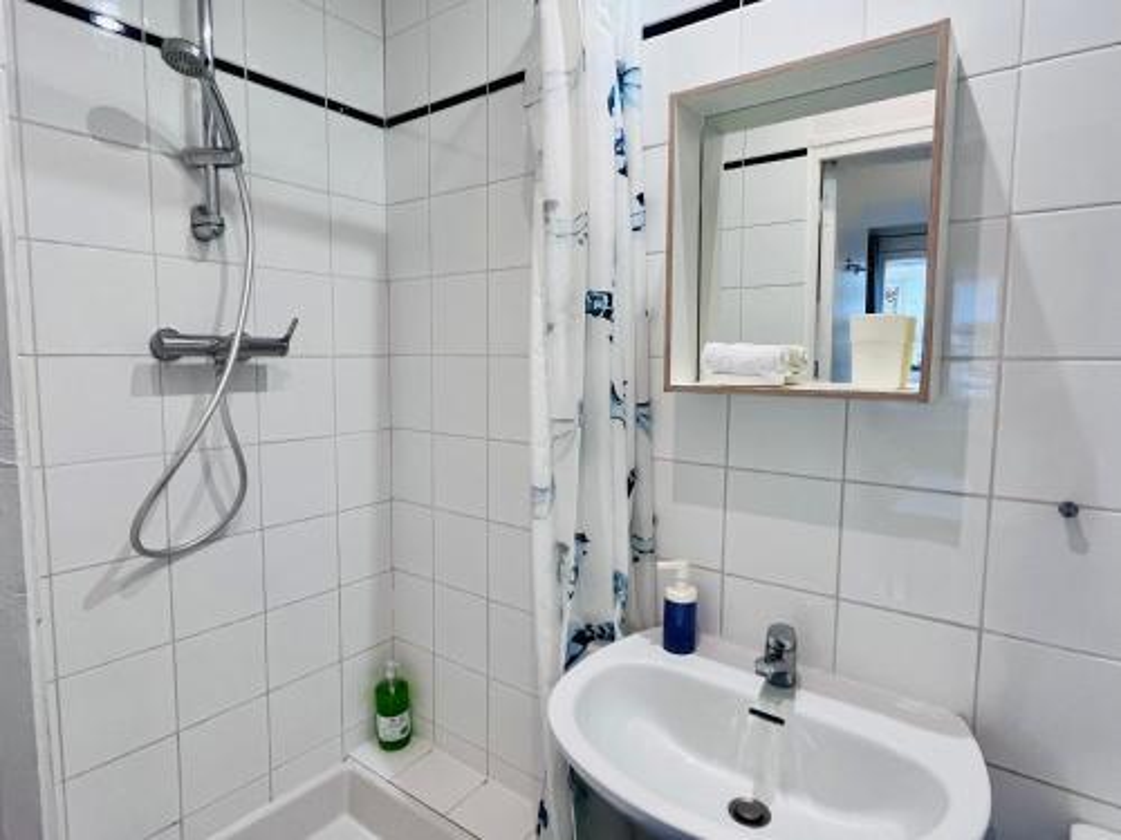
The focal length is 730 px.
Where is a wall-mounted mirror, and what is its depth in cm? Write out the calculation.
Position in the image: (810, 225)
Endpoints: (756, 390), (873, 41)
Apparent size = sqrt((873 - 756)^2 + (390 - 41)^2) = 368 px
Physical size: about 54.2 cm
Depth = focal length * physical size / apparent size = 730 * 54.2 / 368 = 107.5 cm
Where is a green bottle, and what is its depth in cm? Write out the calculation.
Position in the image: (393, 711)
Endpoints: (391, 659), (393, 749)
Apparent size = sqrt((393 - 391)^2 + (749 - 659)^2) = 90 px
Physical size: about 20.3 cm
Depth = focal length * physical size / apparent size = 730 * 20.3 / 90 = 164.7 cm
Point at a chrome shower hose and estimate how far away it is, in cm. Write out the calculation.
Position in the image: (205, 422)
Endpoints: (173, 556), (241, 171)
Apparent size = sqrt((241 - 173)^2 + (556 - 171)^2) = 391 px
Physical size: about 67.7 cm
Depth = focal length * physical size / apparent size = 730 * 67.7 / 391 = 126.4 cm
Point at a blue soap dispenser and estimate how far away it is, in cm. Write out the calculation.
Position in the image: (680, 610)
Endpoints: (678, 561), (680, 652)
Apparent size = sqrt((680 - 678)^2 + (652 - 561)^2) = 91 px
Physical size: about 14.7 cm
Depth = focal length * physical size / apparent size = 730 * 14.7 / 91 = 117.9 cm
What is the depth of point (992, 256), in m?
0.96
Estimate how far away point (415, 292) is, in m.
1.61
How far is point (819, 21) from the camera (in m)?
1.06
